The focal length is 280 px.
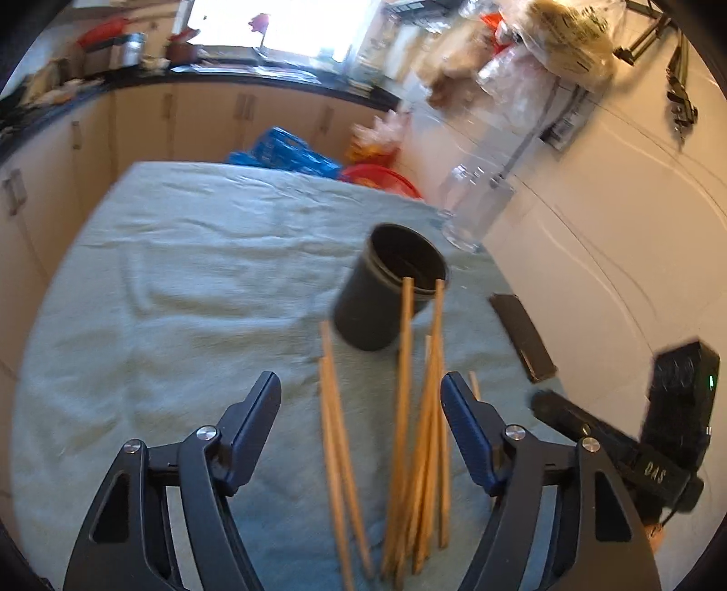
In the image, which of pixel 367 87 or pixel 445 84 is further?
pixel 367 87

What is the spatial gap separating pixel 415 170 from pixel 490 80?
0.553m

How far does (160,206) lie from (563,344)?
30.00 inches

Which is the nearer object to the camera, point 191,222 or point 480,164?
point 191,222

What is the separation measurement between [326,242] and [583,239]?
513mm

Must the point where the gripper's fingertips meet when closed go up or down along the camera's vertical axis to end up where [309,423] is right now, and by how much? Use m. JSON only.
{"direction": "down", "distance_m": 0.063}

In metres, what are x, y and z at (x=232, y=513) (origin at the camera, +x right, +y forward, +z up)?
(-0.090, 0.140, -0.148)

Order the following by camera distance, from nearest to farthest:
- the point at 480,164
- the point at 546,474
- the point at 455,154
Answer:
the point at 546,474 < the point at 480,164 < the point at 455,154

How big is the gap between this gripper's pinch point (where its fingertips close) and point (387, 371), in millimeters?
146

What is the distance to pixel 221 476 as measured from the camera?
0.199ft

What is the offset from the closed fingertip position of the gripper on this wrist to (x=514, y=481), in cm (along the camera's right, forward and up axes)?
(4.1, -7.6, -1.2)

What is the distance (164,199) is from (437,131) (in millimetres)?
931

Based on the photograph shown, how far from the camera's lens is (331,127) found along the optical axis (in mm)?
1152

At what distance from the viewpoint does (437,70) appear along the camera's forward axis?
2.248 feet

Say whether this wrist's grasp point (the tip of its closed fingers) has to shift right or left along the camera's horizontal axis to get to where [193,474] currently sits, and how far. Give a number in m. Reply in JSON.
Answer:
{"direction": "left", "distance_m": 0.045}

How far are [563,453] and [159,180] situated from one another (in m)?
0.523

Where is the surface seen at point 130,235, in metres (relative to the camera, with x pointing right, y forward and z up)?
(-0.279, 0.244, 0.081)

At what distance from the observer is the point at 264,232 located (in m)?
0.332

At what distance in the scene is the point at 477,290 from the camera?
428 mm

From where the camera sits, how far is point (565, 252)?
477 mm

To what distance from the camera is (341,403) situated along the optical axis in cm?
23.2

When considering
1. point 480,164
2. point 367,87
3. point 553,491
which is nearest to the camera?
point 553,491

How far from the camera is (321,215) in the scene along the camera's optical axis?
398mm

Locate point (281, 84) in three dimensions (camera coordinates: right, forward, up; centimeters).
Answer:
(-34.9, 91.6, 96.3)

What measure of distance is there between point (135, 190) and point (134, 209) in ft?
0.185

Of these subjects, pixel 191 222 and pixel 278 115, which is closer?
pixel 191 222

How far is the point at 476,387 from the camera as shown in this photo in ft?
0.963
